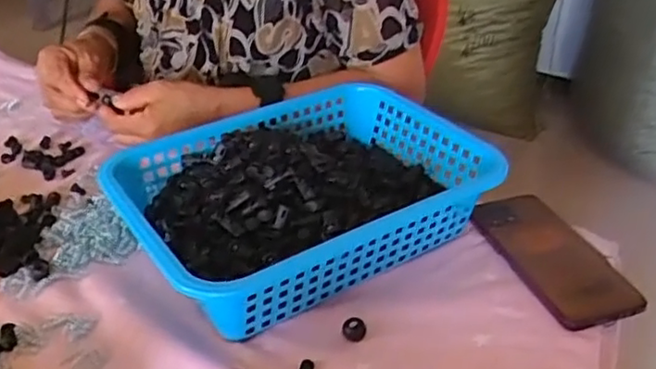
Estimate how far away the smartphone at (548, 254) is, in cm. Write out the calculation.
Edge pixels: (496, 200), (613, 321)
True span across the view: about 14.6 cm
Apparent span = sqrt((613 - 496)^2 + (321 - 200)^2) = 168 px
Focal length: about 650 px
Distance = focal length * true span / apparent span = 650 * 14.6 / 168 = 56.5 cm
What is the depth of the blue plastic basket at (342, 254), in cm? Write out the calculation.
Edge pixels: (169, 282), (476, 135)
True span across the view: about 29.6 cm
Apparent span = sqrt((476 - 169)^2 + (282 - 135)^2) = 340 px
Distance = focal length * true span / apparent span = 650 * 29.6 / 340 = 56.6 cm
